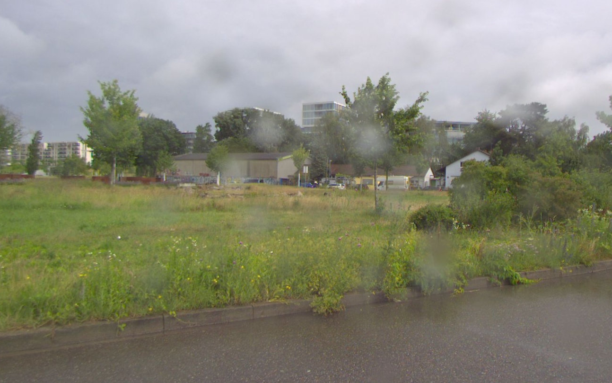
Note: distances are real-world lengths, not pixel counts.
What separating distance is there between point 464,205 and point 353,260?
6.60m

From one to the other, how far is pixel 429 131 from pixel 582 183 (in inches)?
214

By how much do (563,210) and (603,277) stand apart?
3653mm

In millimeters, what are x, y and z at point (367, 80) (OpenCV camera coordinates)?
(2411, -4155, 17980)

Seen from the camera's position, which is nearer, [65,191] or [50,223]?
[50,223]

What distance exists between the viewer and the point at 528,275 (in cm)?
819

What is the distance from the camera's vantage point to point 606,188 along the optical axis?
47.9ft

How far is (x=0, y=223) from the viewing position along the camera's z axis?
1103 centimetres

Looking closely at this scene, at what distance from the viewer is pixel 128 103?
29603 millimetres

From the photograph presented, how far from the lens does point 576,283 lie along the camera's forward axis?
8.88 metres

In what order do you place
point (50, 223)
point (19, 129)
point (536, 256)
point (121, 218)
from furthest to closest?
point (19, 129)
point (121, 218)
point (50, 223)
point (536, 256)

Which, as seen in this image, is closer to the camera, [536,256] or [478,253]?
[478,253]

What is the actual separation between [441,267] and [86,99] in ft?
93.6

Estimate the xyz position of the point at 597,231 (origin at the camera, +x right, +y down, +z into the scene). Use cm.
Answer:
(625, 82, 975)

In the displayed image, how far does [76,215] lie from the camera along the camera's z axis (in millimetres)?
13694

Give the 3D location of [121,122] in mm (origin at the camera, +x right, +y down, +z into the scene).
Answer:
(-11342, -4123, 29136)

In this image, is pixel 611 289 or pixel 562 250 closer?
pixel 562 250

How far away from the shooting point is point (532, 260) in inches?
326

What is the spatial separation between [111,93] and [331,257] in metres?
27.1

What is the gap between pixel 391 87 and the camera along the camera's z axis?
57.2 feet

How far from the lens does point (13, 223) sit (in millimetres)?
11140

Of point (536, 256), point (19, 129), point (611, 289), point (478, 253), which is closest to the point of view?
point (478, 253)

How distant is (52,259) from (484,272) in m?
6.59
